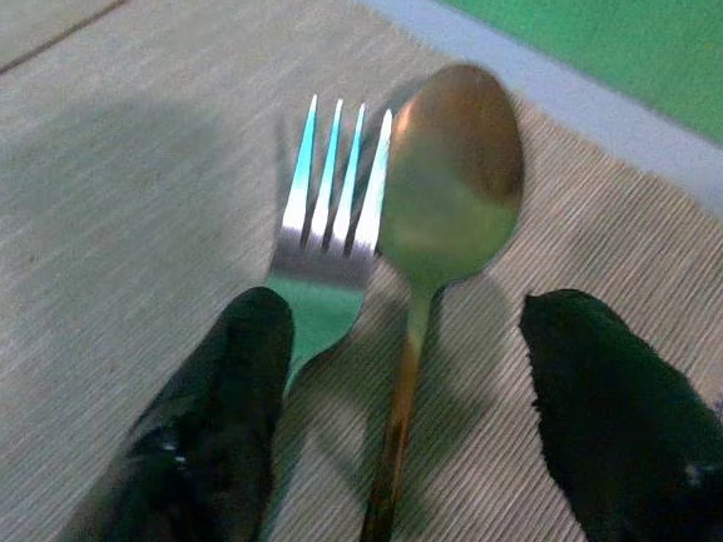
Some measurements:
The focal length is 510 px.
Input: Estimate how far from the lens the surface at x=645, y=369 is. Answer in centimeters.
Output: Its depth is about 7.0 cm.
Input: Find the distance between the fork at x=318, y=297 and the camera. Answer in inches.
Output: About 4.8 in from the camera.
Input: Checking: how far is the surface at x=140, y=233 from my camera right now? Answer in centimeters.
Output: Depth: 13.3 cm.
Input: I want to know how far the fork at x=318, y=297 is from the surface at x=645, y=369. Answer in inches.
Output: I get 2.8 in.
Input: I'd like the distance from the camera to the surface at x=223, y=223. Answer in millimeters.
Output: It's roughly 135 mm from the lens.
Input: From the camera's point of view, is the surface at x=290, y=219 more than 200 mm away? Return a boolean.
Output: False
